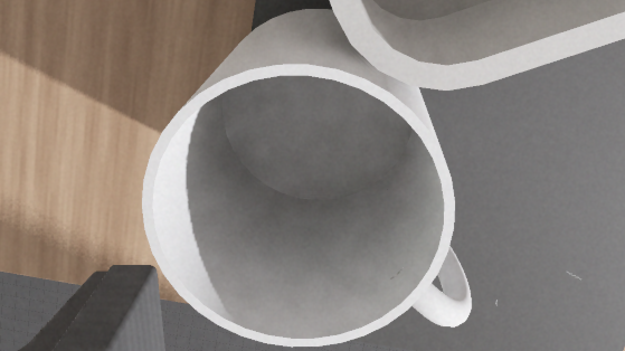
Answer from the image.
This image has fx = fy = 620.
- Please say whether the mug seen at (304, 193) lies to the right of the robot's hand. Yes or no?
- no
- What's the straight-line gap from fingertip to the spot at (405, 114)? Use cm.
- Estimated at 7.0 cm.
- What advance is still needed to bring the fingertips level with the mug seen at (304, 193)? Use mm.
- Roughly 164 mm ahead of the tips.
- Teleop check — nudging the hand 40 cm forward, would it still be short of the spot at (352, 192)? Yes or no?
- no
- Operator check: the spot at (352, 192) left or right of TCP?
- I'd say left.
